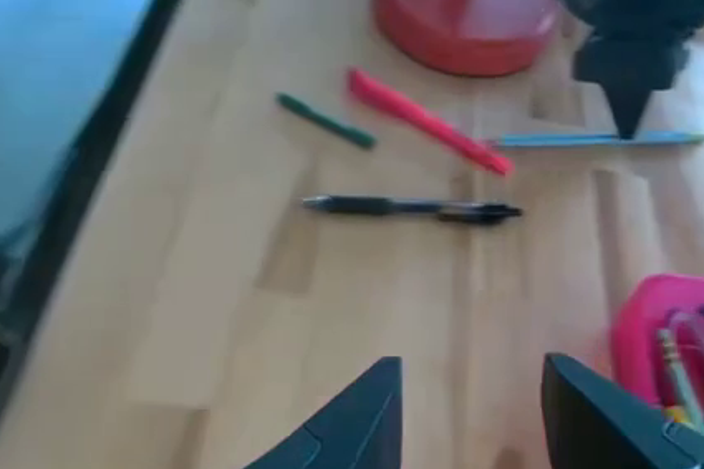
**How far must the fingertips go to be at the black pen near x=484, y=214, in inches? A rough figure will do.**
10

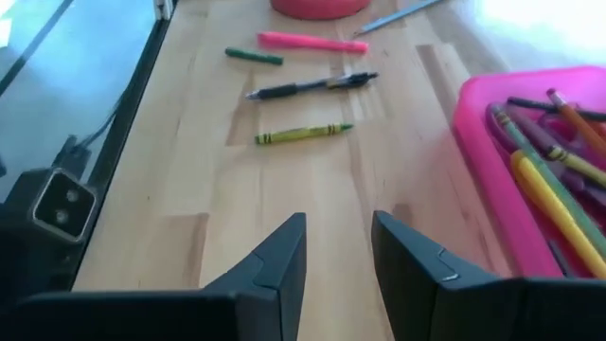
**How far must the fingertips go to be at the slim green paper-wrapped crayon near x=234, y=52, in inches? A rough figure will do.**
12

